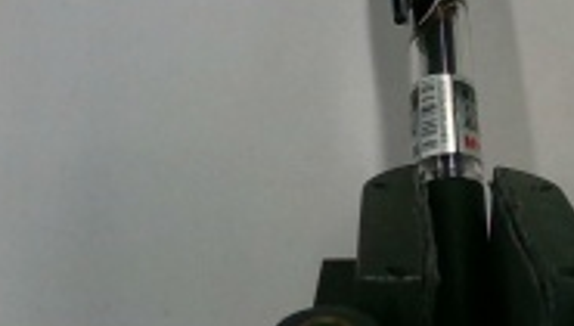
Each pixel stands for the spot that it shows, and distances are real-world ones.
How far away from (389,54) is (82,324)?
0.081 meters

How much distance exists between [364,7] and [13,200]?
0.082 meters

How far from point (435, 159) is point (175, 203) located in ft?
0.207

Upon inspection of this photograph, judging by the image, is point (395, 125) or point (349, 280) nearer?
point (349, 280)

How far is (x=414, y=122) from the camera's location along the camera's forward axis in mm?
98

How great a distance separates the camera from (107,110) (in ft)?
0.486

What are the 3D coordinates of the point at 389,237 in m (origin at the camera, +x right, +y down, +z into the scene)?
(0.012, 0.009, 0.080)

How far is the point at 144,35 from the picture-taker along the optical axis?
6.08 inches

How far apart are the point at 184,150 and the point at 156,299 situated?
3.0cm

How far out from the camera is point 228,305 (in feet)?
0.422

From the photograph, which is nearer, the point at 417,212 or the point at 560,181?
the point at 417,212

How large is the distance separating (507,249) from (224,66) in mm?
85

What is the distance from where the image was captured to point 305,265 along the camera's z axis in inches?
5.11

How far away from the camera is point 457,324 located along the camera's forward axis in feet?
0.274

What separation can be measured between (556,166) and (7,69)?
11.7 cm

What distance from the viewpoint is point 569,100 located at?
136 millimetres

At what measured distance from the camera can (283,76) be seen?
146 millimetres

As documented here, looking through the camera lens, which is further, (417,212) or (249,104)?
(249,104)

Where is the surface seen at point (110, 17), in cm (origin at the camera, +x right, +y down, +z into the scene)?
(-3.8, -3.2, 15.8)

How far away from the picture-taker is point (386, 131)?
139 millimetres

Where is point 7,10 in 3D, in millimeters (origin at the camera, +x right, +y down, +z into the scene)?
(-60, -33, 161)
